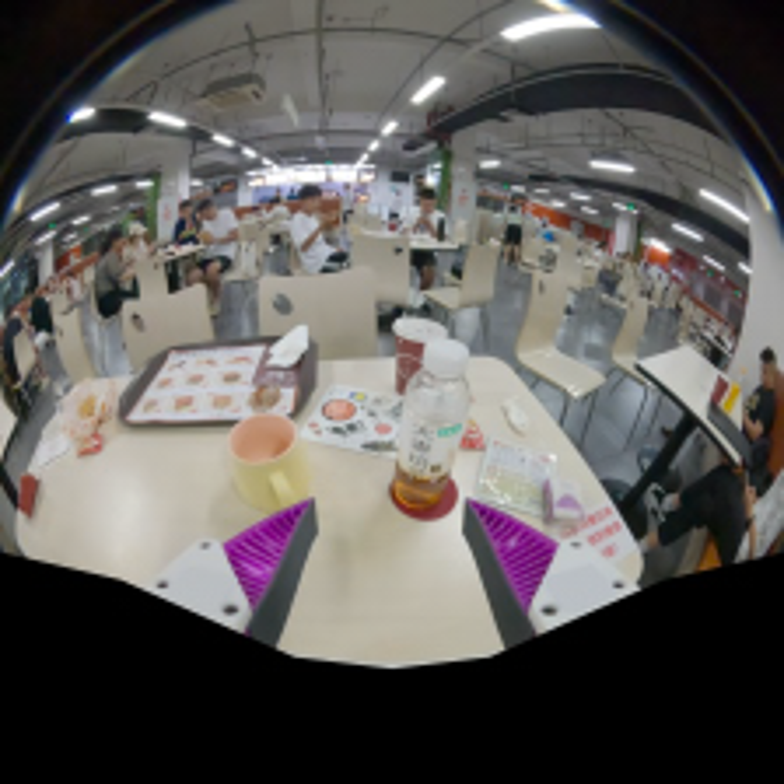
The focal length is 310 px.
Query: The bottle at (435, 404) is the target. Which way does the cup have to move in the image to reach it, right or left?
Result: right
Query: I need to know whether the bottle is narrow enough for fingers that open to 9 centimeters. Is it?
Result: yep
